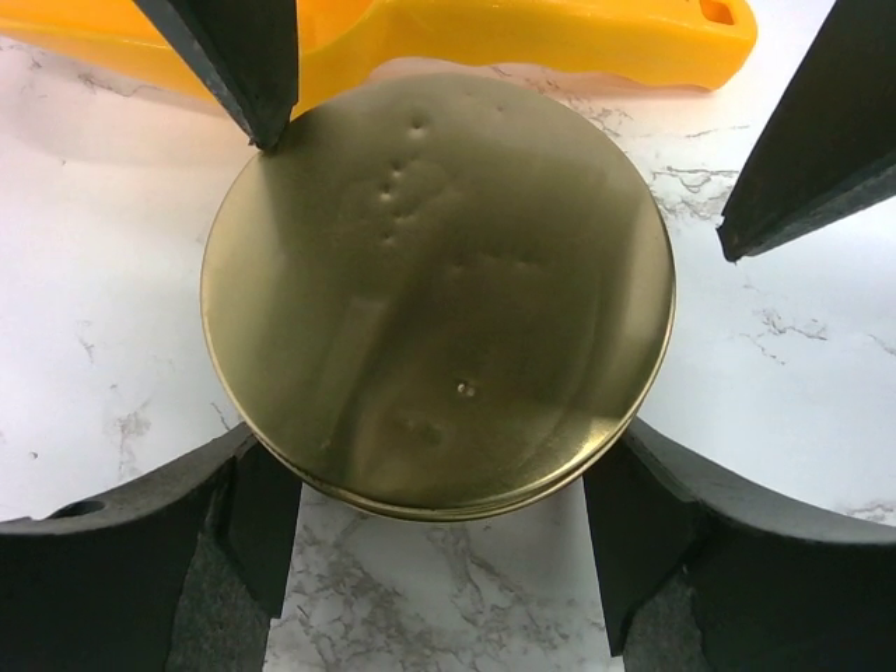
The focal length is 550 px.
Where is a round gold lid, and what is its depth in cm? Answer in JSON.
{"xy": [440, 276], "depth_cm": 9.4}
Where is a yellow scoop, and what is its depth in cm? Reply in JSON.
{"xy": [658, 42], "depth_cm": 16.2}
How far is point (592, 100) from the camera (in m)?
0.183
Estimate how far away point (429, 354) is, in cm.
9.0
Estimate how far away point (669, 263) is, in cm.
9.5
